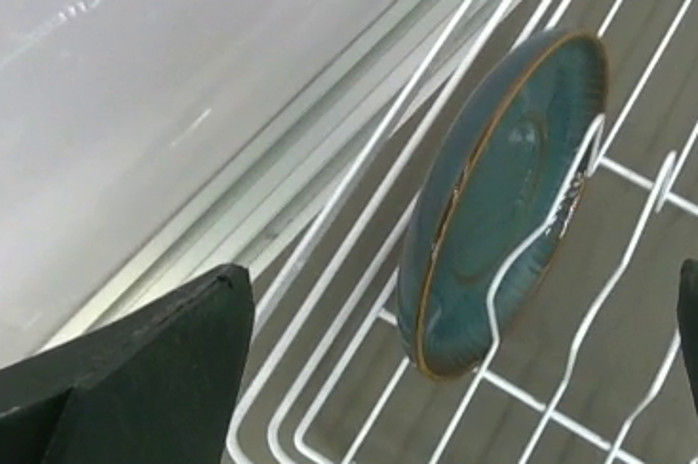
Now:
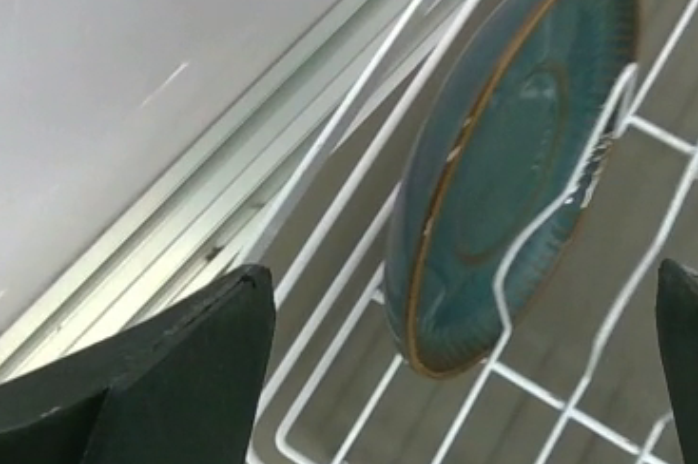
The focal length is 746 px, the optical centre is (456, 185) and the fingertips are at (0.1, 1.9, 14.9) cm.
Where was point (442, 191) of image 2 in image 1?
[448, 219]
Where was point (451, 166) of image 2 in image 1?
[455, 199]
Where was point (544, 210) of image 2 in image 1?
[527, 238]
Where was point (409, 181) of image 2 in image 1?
[419, 214]
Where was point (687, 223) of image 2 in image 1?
[647, 249]
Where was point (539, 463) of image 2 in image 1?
[523, 459]
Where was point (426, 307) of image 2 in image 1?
[428, 321]
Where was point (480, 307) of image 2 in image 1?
[472, 322]
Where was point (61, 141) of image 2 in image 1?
[100, 179]
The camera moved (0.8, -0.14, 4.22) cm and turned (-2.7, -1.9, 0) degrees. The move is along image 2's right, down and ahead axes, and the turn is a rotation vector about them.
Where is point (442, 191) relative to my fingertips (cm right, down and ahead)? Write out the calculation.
Same point in image 1: (448, 219)
Lens distortion: small
Corrected for the turn = (448, 219) rotated by (2.7, 1.9, 0) degrees = (473, 184)
Parallax in x = 473 - 442 = 31 px
Pixels from centre = 473 - 456 = 17 px
Depth = (focal length * move right - pixels from centre * move ahead) / parallax = (746 * 0.8 - 17 * 4.22) / 31 = (596.8 - 71.74) / 31 = 525.06 / 31 = 16.9 cm
Right of the camera = (x - centre x) * depth / focal length = (442 - 456) * 16.9 / 746 = -0.3 cm
Down from the camera = (y - centre y) * depth / focal length = (191 - 185) * 16.9 / 746 = 0.1 cm
Offset = (right, down, depth) - fingertips = (-0.3, 0.1, 16.9) - (0.1, 1.9, 14.9) = (-0.4, -1.8, 2.0) cm
Between the fingers? no
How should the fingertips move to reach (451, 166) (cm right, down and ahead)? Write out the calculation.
Same point in image 1: (455, 199)
Lens distortion: small
Corrected for the turn = (455, 199) rotated by (2.7, 1.9, 0) degrees = (480, 164)
Parallax in x = 480 - 451 = 29 px
Pixels from centre = 480 - 456 = 24 px
Depth = (focal length * move right - pixels from centre * move ahead) / parallax = (746 * 0.8 - 24 * 4.22) / 29 = (596.8 - 101.28) / 29 = 495.52 / 29 = 17.1 cm
Right of the camera = (x - centre x) * depth / focal length = (451 - 456) * 17.1 / 746 = -0.1 cm
Down from the camera = (y - centre y) * depth / focal length = (166 - 185) * 17.1 / 746 = -0.4 cm
Offset = (right, down, depth) - fingertips = (-0.1, -0.4, 17.1) - (0.1, 1.9, 14.9) = (-0.2, -2.3, 2.2) cm
Between the fingers? no
